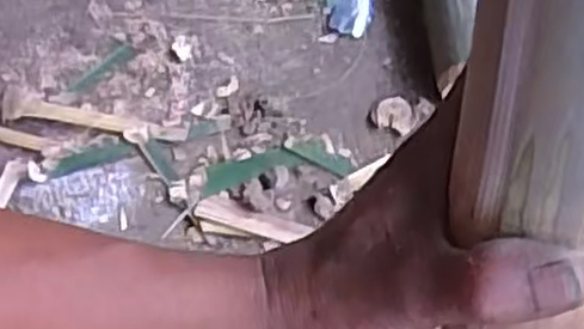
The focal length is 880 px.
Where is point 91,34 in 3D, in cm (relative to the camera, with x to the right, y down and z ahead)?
(-19.1, -12.4, 84.7)

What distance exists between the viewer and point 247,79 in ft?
2.712

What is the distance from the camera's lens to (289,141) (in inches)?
30.93

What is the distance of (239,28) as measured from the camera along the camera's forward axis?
86.3cm

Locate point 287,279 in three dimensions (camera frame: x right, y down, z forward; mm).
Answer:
(-2, 41, 315)

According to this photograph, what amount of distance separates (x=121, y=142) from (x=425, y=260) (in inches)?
21.03

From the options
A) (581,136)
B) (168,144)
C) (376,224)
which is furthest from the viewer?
(168,144)

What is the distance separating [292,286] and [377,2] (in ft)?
2.025

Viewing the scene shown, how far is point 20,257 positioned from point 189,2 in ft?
2.016

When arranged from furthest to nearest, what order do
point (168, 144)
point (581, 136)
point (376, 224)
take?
point (168, 144) → point (376, 224) → point (581, 136)

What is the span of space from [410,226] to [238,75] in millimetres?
548

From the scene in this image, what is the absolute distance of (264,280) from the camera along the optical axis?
1.032ft

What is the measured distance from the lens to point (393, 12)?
2.876ft

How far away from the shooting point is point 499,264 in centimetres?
26.3

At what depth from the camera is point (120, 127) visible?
2.581ft

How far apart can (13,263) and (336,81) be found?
0.560m

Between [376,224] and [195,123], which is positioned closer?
[376,224]

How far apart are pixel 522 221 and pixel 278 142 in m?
0.527

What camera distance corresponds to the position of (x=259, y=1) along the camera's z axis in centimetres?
88.7

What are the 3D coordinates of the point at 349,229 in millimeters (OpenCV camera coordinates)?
(20, 23, 313)

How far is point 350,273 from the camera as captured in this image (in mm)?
302

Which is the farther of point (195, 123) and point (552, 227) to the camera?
point (195, 123)
